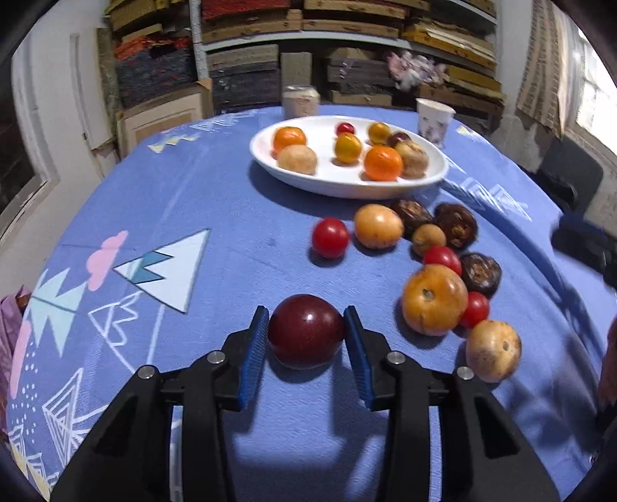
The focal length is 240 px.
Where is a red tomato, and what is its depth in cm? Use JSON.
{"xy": [331, 236], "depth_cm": 17.0}
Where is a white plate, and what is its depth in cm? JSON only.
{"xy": [332, 180], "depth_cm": 19.6}
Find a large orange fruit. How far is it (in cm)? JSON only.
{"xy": [382, 161], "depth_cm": 22.9}
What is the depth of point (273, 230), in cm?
21.2
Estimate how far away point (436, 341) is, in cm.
13.4
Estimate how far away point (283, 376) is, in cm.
12.6
